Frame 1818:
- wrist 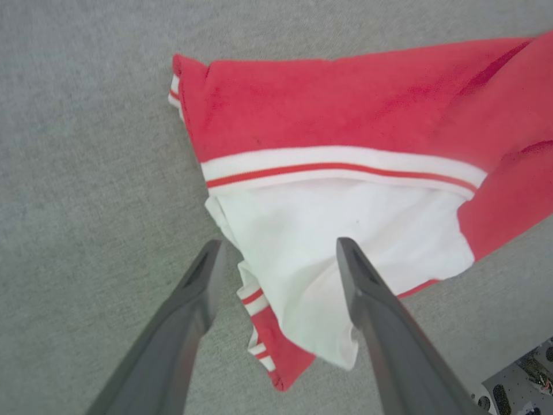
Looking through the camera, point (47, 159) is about 15 centimeters away.
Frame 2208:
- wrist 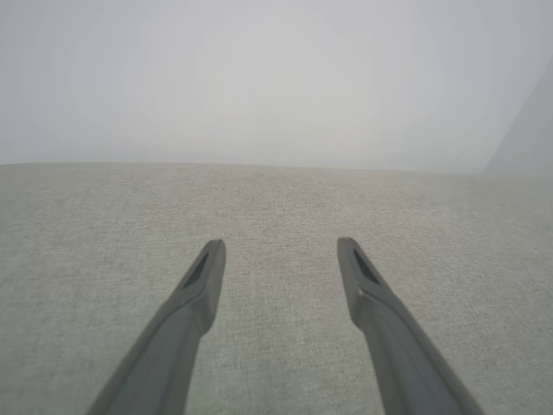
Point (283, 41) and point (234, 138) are 17 centimeters apart.
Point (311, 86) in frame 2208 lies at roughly 49 centimeters from the camera.
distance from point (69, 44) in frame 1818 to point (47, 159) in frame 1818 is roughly 7 centimeters
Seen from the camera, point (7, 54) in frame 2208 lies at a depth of 38 centimeters.
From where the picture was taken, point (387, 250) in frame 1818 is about 16 centimeters away.
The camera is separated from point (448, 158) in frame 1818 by 18 centimeters.
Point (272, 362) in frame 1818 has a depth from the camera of 16 centimeters.
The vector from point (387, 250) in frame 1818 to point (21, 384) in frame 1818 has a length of 21 centimeters.
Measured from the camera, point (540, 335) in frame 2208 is 19 centimeters away.
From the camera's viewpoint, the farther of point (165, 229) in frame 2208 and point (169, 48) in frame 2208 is point (169, 48) in frame 2208.
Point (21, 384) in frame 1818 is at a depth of 14 centimeters.
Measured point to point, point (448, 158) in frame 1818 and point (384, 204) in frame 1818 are 5 centimeters apart.
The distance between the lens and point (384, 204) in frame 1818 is 17 centimeters.
